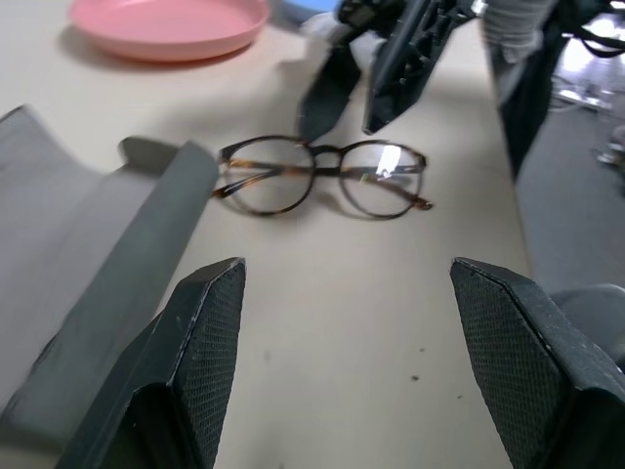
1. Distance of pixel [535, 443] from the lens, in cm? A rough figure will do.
6 cm.
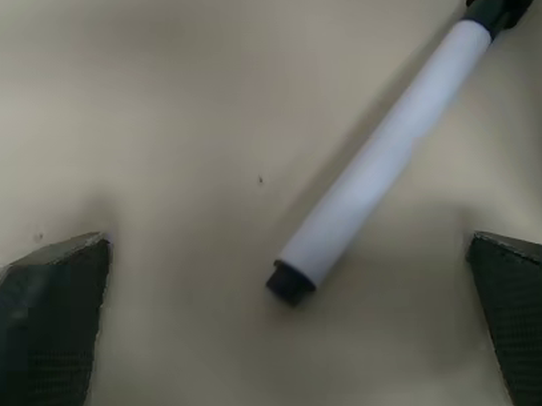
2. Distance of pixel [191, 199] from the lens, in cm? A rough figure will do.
10 cm.
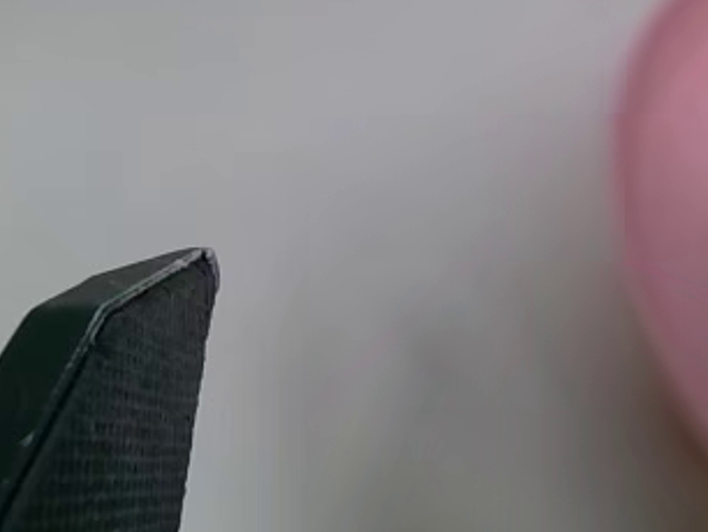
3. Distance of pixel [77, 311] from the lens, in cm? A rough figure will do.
8 cm.
